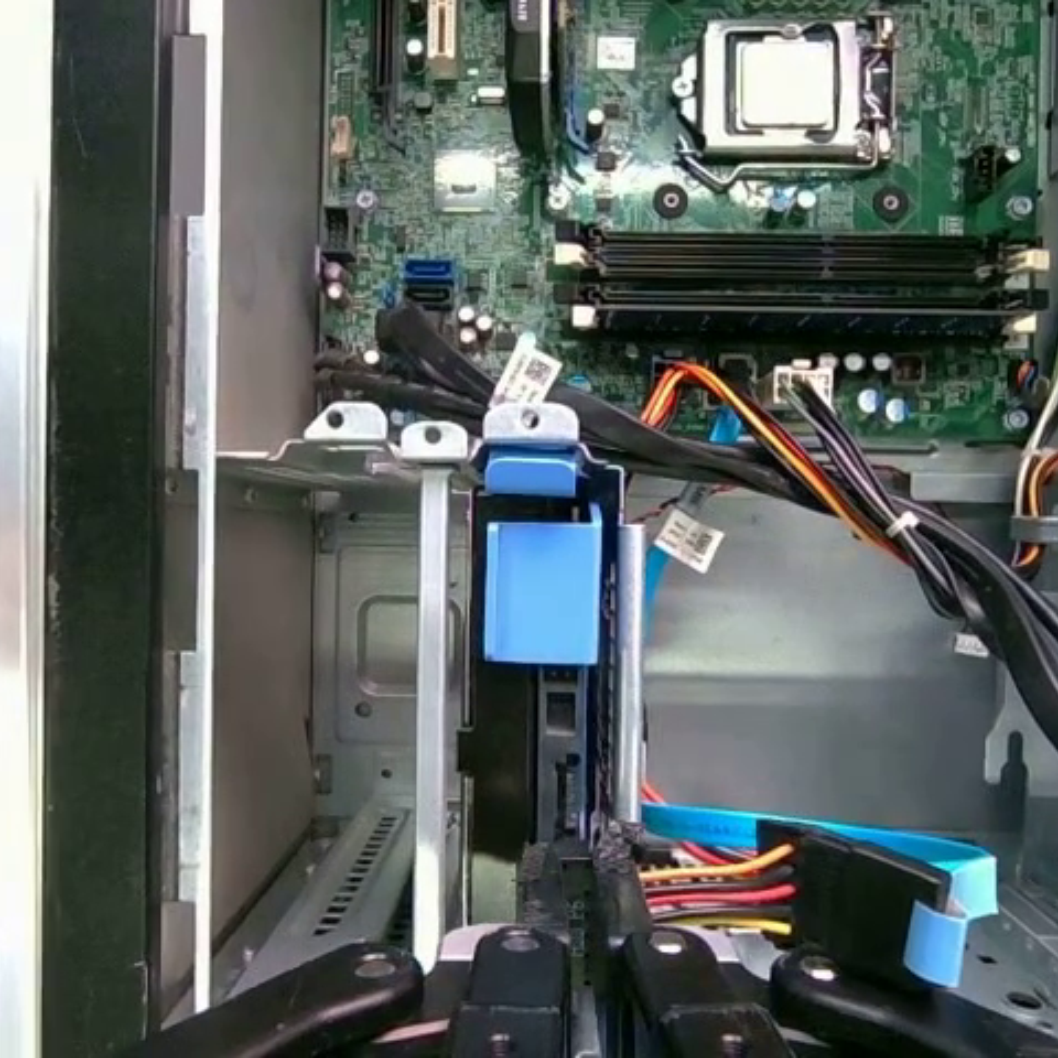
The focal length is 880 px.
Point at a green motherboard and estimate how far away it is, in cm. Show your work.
Location: (430, 177)
Edges: (351, 221), (1037, 221)
Size in the image = 1037 - 351 = 686 px
True size ≈ 23.6 cm
Distance from the camera = focal length × true size / size in the image = 880 × 23.6 / 686 = 30.3 cm
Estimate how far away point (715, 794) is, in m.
0.319
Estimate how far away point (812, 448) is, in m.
0.299
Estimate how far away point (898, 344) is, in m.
0.296
